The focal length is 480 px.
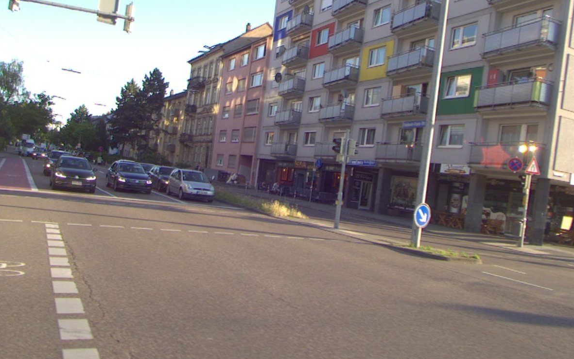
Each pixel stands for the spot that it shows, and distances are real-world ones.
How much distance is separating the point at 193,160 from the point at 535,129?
49.6 meters

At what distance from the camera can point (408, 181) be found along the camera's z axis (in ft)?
129

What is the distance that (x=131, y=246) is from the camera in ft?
27.5

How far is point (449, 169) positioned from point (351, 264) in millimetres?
20523

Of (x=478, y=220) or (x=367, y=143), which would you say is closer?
(x=478, y=220)

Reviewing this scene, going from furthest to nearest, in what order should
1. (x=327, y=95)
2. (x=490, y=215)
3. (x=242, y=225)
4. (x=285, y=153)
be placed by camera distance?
(x=285, y=153), (x=327, y=95), (x=490, y=215), (x=242, y=225)

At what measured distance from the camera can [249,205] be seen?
2266cm

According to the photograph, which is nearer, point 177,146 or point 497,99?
point 497,99

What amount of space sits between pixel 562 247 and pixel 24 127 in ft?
245

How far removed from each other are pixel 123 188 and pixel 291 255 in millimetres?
15270

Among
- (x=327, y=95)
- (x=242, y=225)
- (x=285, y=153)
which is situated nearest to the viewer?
(x=242, y=225)

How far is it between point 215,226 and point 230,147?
43.7m

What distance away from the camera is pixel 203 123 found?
213 ft

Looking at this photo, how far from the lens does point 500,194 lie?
3096cm

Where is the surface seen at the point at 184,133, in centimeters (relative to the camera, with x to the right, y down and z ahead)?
(-1570, -678, 7199)

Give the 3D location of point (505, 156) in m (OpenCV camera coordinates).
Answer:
(10.51, -1.05, 24.40)

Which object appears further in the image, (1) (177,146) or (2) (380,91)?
(1) (177,146)

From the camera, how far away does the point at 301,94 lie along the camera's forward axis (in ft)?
141

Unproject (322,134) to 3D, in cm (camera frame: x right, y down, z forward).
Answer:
(283, -351, 3975)

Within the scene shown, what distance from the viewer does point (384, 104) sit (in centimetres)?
3255

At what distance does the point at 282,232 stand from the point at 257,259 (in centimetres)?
539

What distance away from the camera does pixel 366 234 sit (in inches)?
679

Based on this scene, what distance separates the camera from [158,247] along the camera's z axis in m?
8.57
